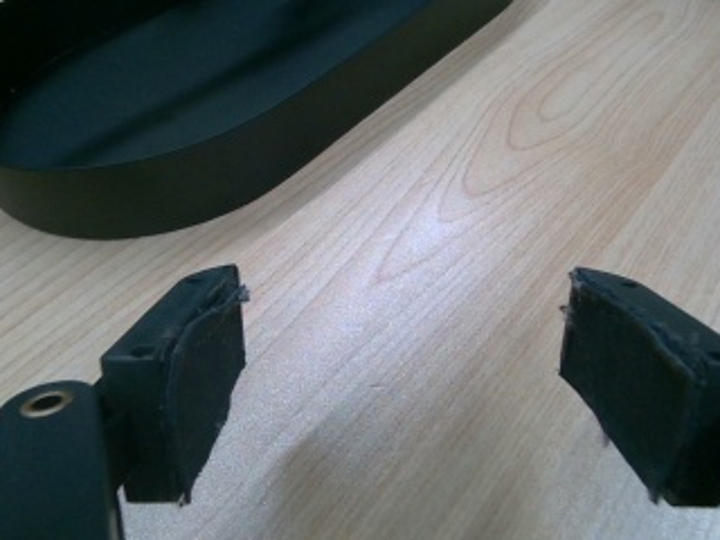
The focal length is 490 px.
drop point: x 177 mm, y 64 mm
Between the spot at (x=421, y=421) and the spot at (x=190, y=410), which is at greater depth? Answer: The spot at (x=421, y=421).
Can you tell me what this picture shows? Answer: Two dark gripper fingers are held open over a light wood-grain surface, with part of a black tray with rounded corners behind them.
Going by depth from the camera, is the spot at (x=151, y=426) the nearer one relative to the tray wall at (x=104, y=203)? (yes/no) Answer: Yes.
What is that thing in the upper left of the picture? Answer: It is a black tray with a raised rim and rounded corners.
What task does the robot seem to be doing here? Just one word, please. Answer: Unclear
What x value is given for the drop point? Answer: The drop point's x value is 177 mm.
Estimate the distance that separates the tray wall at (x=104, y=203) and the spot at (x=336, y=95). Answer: 8.5 centimeters.
